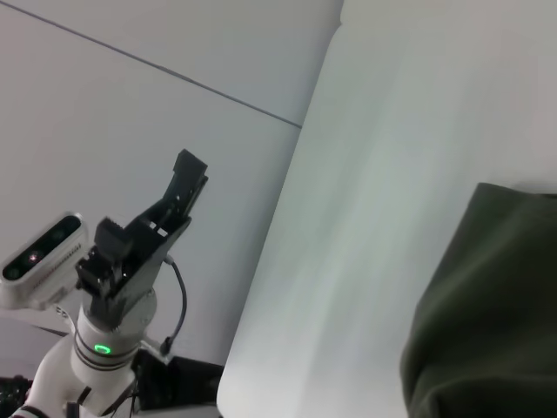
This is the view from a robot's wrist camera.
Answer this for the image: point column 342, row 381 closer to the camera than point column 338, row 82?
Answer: yes
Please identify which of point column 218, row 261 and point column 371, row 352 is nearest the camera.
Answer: point column 371, row 352
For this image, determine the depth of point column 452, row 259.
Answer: 0.41m
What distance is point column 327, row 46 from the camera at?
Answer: 0.84m
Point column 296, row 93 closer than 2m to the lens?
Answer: yes
